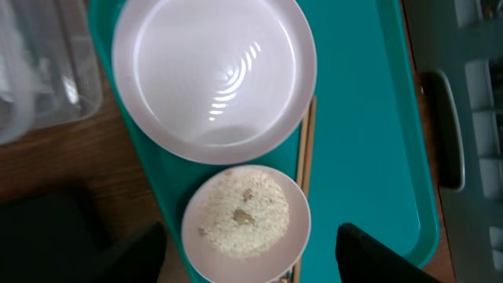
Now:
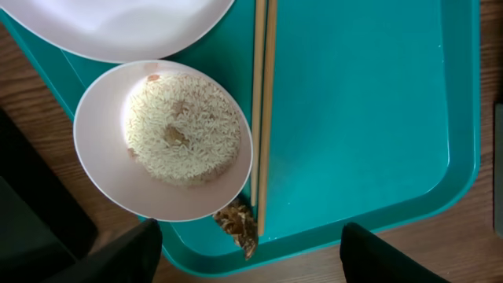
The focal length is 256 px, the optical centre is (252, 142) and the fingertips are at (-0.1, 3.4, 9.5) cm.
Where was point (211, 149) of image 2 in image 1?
[270, 226]
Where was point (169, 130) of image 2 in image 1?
[238, 212]
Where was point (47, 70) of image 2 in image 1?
[150, 166]
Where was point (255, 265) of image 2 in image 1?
out of view
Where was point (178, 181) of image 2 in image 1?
[238, 254]
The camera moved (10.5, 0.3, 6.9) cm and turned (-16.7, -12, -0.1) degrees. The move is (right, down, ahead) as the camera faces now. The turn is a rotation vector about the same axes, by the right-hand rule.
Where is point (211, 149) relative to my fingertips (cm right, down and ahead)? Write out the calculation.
In image 1: (270, 226)
Lens distortion: small
Without the rotation = (270, 226) rotated by (16.7, 12, 0.1) degrees = (323, 150)
Parallax in x = 323 - 211 = 112 px
Pixels from centre = 323 - 252 = 71 px
Depth = (focal length × move right - pixels from centre × move ahead) / parallax = (256 × 10.5 - 71 × 6.9) / 112 = (2688 - 489.9) / 112 = 2198.1 / 112 = 19.6 cm
Right of the camera = (x - centre x) × depth / focal length = (211 - 252) × 19.6 / 256 = -3.1 cm
Down from the camera = (y - centre y) × depth / focal length = (149 - 142) × 19.6 / 256 = 0.5 cm
Offset = (right, down, depth) - fingertips = (-3.1, 0.5, 19.6) - (-0.1, 3.4, 9.5) = (-3.0, -2.9, 10.1) cm
Between the fingers? no
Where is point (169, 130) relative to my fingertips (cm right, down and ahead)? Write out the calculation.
In image 1: (238, 212)
Lens distortion: small
Without the rotation = (238, 212) rotated by (16.7, 12, 0.1) degrees = (292, 136)
Parallax in x = 292 - 169 = 123 px
Pixels from centre = 292 - 252 = 40 px
Depth = (focal length × move right - pixels from centre × move ahead) / parallax = (256 × 10.5 - 40 × 6.9) / 123 = (2688 - 276) / 123 = 2412 / 123 = 19.6 cm
Right of the camera = (x - centre x) × depth / focal length = (169 - 252) × 19.6 / 256 = -6.4 cm
Down from the camera = (y - centre y) × depth / focal length = (130 - 142) × 19.6 / 256 = -0.9 cm
Offset = (right, down, depth) - fingertips = (-6.4, -0.9, 19.6) - (-0.1, 3.4, 9.5) = (-6.3, -4.3, 10.1) cm
Between the fingers? no
